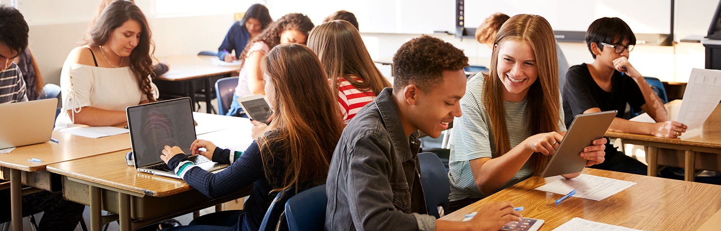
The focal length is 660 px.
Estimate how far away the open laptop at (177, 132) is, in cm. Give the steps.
Endpoints: (133, 164), (225, 164)
Real size: about 33.6 cm
Size in pixels = 225 - 133 = 92 px
Distance = focal length * real size / size in pixels = 660 * 33.6 / 92 = 241.0 cm
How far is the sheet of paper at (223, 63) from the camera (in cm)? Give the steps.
Endpoints: (210, 61), (240, 64)
Real size: about 28.8 cm
Size in pixels = sqrt((240 - 210)^2 + (64 - 61)^2) = 30 px
Distance = focal length * real size / size in pixels = 660 * 28.8 / 30 = 633.6 cm
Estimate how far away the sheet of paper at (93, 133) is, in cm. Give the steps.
Endpoints: (58, 130), (128, 133)
Real size: about 32.6 cm
Size in pixels = sqrt((128 - 58)^2 + (133 - 130)^2) = 70 px
Distance = focal length * real size / size in pixels = 660 * 32.6 / 70 = 307.4 cm
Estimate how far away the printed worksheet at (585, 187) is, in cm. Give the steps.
Endpoints: (534, 189), (636, 183)
Real size: about 30.7 cm
Size in pixels = sqrt((636 - 534)^2 + (189 - 183)^2) = 102 px
Distance = focal length * real size / size in pixels = 660 * 30.7 / 102 = 198.6 cm
